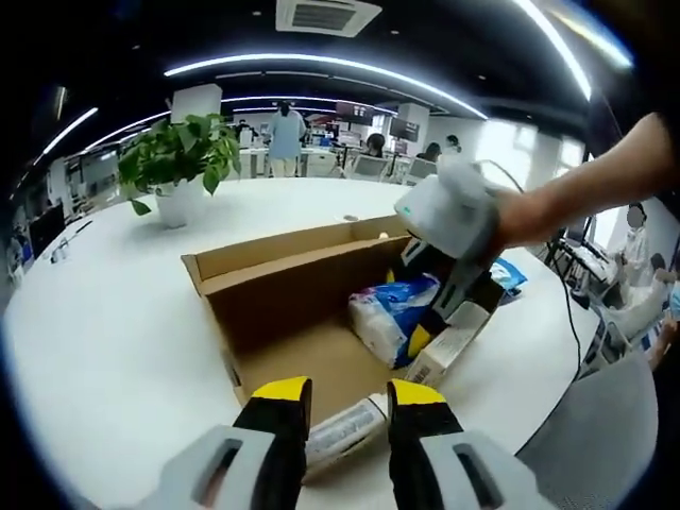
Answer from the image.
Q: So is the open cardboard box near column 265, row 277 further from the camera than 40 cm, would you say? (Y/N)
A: N
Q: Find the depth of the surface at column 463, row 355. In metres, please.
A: 0.254 m
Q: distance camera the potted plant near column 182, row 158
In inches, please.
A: 13.2 in
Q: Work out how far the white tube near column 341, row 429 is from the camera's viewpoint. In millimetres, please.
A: 145 mm
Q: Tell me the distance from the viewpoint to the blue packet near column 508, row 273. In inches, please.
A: 15.1 in
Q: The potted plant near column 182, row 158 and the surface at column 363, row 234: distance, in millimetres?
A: 437 mm
